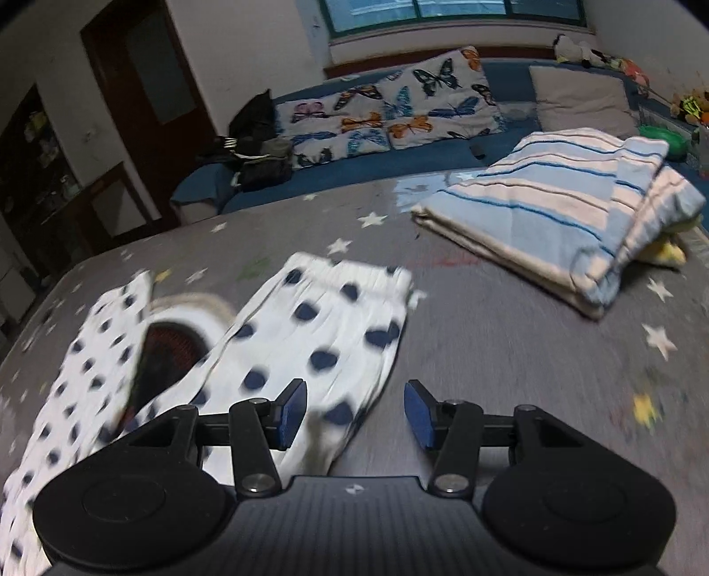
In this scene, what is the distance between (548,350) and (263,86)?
211.0cm

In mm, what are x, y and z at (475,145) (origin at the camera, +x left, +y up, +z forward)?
(-540, 711, 1270)

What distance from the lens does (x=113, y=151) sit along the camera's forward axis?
192.1 centimetres

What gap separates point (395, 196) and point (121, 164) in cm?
273.6

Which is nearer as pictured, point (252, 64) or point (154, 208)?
point (252, 64)

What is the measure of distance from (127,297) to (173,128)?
2.437 meters

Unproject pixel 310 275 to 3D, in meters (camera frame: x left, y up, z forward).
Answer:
(0.036, 0.026, 0.273)

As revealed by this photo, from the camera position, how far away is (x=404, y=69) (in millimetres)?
1323

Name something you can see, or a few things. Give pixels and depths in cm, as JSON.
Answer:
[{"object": "folded blue-and-white striped cloth", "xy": [559, 212], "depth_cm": 19.1}]

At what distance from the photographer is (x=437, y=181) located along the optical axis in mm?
357

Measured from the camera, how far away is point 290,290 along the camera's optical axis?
0.877ft

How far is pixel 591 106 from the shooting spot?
3.672ft

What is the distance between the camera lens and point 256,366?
0.222 m

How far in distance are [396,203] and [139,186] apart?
2.738 metres

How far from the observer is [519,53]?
4.758 feet

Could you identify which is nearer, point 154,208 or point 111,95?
point 111,95

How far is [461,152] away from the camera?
4.065ft

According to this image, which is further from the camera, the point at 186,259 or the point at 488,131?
the point at 488,131
